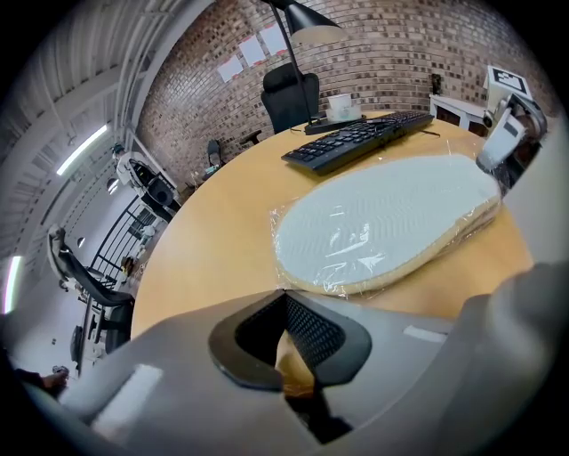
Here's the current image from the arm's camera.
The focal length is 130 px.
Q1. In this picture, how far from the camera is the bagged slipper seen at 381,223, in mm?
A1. 112 mm

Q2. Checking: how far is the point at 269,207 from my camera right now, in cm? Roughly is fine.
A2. 20 cm

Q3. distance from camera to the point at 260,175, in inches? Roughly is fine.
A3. 11 in

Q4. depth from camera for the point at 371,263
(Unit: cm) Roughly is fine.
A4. 10 cm

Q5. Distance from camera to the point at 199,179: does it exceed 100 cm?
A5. yes

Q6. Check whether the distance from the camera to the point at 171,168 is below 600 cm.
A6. yes

